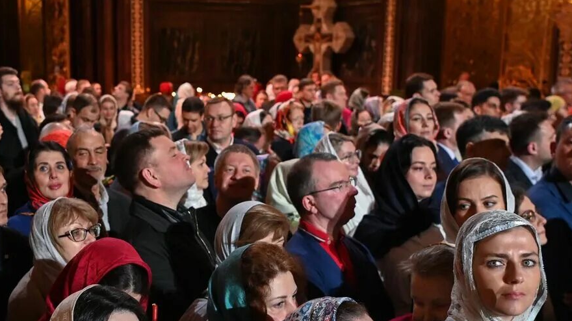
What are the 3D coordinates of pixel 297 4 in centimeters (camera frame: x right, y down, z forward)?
(23, -399, 1887)

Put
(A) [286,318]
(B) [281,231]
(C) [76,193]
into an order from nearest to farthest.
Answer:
(A) [286,318] < (B) [281,231] < (C) [76,193]

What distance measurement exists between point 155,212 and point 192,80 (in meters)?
14.6

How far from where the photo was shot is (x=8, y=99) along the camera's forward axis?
22.2 feet

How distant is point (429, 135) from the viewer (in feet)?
20.0

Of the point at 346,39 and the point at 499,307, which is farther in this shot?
the point at 346,39

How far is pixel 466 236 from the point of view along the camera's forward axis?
255 centimetres

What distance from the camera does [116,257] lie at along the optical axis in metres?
2.72

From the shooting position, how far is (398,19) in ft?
53.8

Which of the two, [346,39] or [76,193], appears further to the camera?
[346,39]

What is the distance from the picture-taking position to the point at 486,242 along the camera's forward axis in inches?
98.2

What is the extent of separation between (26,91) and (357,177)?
12.9 meters

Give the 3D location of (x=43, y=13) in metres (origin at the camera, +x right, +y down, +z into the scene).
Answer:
(-6.17, -3.76, 17.72)

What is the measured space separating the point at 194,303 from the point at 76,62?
15.1 metres

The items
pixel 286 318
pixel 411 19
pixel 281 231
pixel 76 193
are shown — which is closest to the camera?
pixel 286 318

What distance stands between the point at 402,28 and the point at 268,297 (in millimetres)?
14680

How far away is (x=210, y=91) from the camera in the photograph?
730 inches

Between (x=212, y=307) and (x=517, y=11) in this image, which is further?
(x=517, y=11)

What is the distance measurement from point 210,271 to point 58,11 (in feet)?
49.1

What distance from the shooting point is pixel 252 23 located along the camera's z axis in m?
18.7

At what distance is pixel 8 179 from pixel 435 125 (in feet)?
11.3

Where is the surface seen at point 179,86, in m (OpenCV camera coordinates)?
(-2.61, -1.82, 17.42)

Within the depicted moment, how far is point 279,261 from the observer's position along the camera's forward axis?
253 cm
